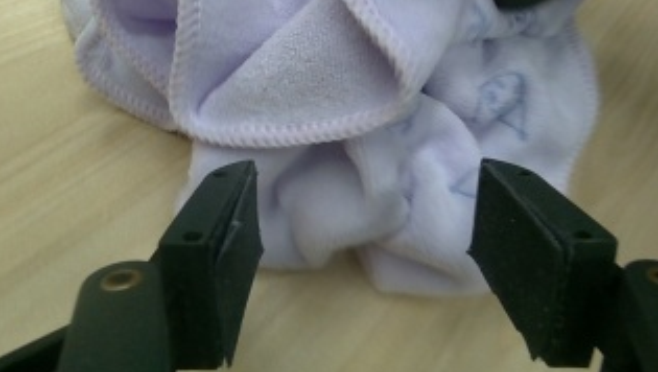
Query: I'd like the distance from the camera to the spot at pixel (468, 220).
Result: Approx. 4.6 inches.
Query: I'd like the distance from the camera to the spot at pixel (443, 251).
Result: Approx. 4.5 inches.
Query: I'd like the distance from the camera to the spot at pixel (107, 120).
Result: Approx. 6.3 inches.
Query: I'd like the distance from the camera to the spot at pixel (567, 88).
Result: Approx. 6.3 inches.
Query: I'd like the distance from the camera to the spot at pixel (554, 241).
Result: Approx. 2.7 inches.
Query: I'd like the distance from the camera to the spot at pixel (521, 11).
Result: Approx. 5.6 inches.
